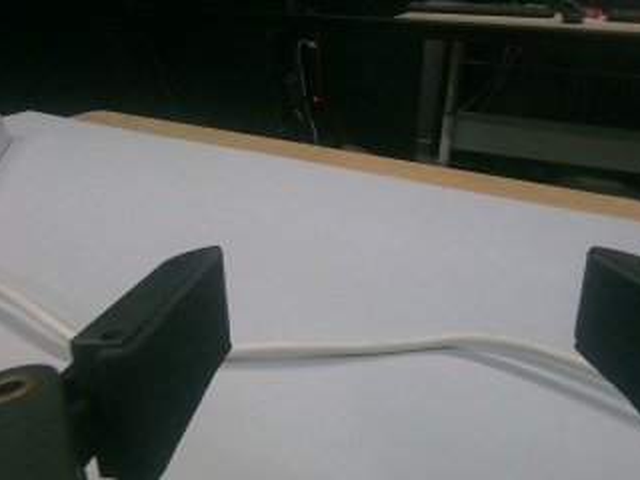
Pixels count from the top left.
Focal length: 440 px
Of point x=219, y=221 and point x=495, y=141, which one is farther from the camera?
point x=495, y=141

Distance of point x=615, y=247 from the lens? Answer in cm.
33.6

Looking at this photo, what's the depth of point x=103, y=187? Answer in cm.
43.4

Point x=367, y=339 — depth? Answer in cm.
25.3

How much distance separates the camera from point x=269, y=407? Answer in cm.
21.5

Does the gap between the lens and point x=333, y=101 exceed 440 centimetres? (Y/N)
N

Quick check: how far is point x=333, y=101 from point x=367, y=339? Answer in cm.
202.8

